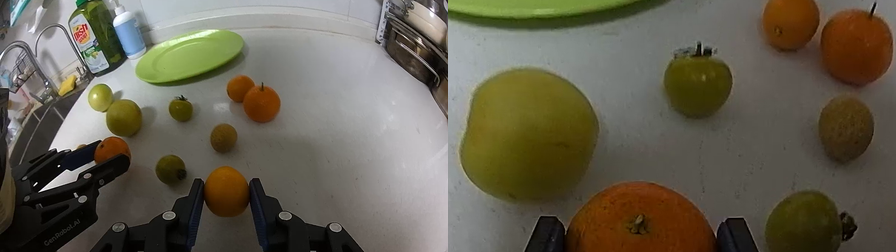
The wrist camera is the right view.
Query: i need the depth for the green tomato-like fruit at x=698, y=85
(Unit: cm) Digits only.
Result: 19.0
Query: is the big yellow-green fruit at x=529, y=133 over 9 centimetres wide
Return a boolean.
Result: False
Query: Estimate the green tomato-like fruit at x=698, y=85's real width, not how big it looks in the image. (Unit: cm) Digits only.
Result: 3.0
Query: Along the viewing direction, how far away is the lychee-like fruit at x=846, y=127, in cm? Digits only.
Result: 18.1
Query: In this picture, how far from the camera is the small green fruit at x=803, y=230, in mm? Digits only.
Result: 144
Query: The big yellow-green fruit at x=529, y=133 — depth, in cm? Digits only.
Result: 14.3
